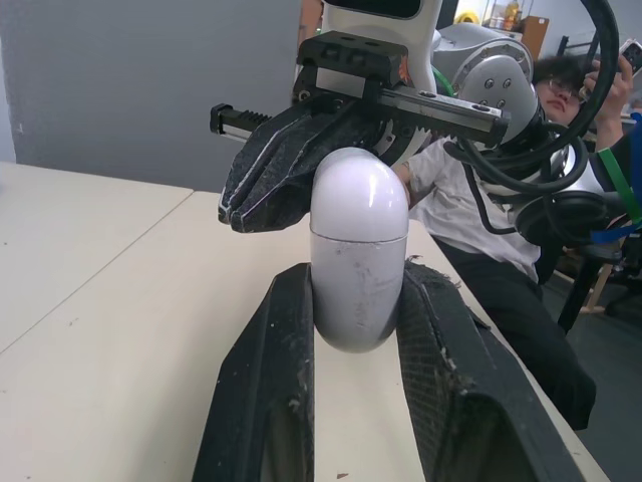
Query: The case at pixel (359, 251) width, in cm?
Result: 2.0cm
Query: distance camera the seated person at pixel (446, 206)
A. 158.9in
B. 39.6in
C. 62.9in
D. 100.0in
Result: B
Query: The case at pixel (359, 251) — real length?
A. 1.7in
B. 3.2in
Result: A
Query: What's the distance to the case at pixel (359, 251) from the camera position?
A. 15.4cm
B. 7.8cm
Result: B
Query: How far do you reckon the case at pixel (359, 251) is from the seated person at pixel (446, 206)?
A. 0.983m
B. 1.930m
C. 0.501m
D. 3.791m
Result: A
